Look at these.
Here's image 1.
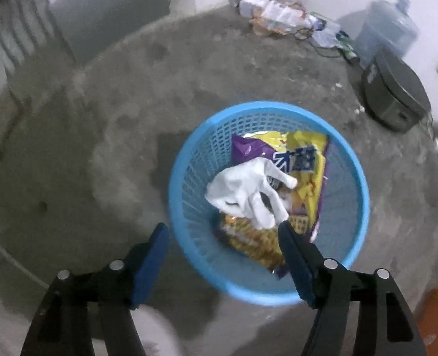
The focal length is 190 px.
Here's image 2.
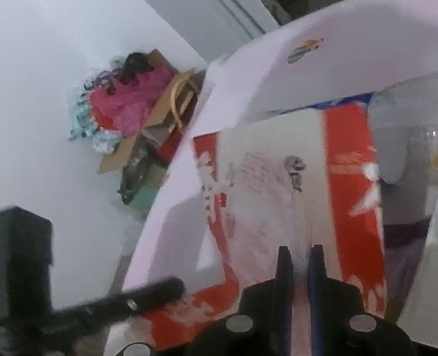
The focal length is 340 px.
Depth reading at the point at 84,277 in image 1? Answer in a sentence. The photo places the point at 84,277 in image 1 at a depth of 64 millimetres.
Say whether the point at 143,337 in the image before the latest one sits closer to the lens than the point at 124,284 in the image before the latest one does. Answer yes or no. No
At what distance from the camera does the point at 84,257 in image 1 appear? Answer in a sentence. The point at 84,257 in image 1 lies at roughly 295 millimetres from the camera.
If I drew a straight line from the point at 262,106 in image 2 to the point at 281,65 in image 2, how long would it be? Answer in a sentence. In the real scene, the point at 262,106 in image 2 and the point at 281,65 in image 2 are separated by 80 millimetres, point to point.
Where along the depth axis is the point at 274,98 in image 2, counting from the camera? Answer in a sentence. The point at 274,98 in image 2 is at a depth of 458 millimetres.
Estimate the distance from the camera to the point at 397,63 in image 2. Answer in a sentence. In camera coordinates, the point at 397,63 in image 2 has a depth of 310 millimetres.
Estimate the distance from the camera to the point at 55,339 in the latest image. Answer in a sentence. From where the picture was taken, the point at 55,339 in the latest image is about 202 millimetres away.
